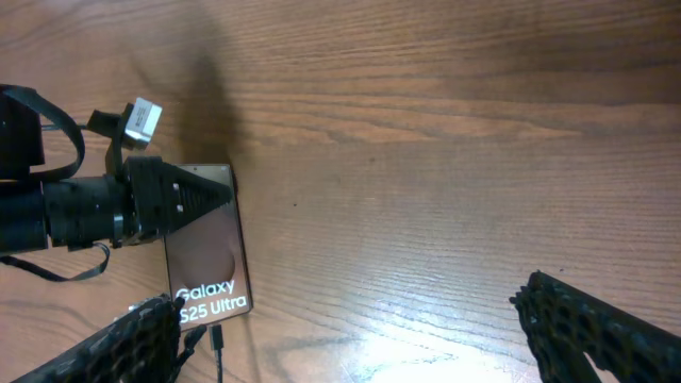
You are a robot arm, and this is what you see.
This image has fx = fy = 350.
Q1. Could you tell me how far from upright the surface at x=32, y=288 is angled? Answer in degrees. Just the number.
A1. 90

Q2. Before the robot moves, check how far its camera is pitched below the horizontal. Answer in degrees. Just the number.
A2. 65

